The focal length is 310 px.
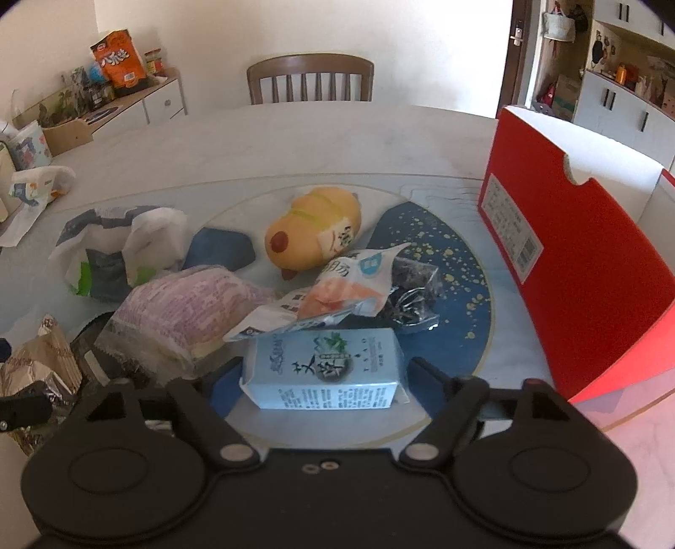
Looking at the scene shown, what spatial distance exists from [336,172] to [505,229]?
0.182m

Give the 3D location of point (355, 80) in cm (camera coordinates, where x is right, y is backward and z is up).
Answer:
(8.6, -94.6, 74.5)

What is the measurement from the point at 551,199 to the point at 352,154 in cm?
24.3

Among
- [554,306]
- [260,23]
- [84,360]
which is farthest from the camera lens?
[260,23]

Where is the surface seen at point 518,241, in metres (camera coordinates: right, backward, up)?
(0.141, -0.206, 0.036)

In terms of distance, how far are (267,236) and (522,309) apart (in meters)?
0.184

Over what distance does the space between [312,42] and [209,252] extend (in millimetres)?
1058

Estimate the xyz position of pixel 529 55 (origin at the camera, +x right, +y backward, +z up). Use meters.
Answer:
(1.759, -1.778, 2.066)

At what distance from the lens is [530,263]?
0.629 feet

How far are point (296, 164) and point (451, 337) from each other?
253 millimetres

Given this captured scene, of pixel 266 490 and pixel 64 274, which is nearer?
pixel 266 490

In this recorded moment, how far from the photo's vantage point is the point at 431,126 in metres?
0.429

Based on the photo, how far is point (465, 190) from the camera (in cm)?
29.9

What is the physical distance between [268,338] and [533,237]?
7.29 inches

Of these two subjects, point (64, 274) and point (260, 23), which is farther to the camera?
point (260, 23)

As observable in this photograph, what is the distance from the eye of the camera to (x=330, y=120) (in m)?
0.432

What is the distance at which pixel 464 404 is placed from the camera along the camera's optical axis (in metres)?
0.074

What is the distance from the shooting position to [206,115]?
48.8 centimetres

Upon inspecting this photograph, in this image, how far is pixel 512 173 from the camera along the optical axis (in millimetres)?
203

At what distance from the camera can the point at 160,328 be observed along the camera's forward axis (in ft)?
0.415

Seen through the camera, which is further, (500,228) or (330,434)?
(500,228)

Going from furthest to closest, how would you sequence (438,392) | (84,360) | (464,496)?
(84,360) → (438,392) → (464,496)

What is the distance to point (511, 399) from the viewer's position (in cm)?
7.6
